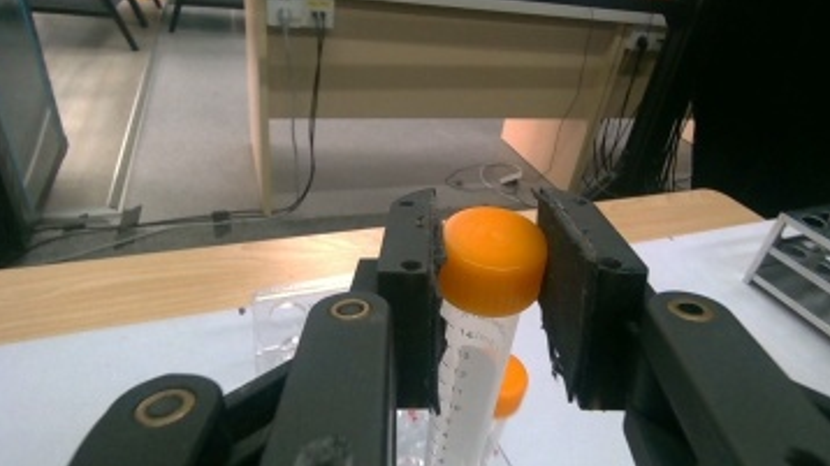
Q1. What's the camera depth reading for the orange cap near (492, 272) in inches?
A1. About 3.8 inches

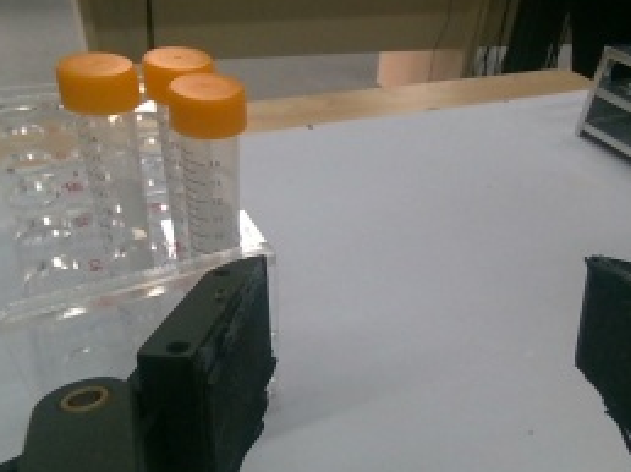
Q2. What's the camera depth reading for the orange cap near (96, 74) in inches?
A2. About 5.6 inches

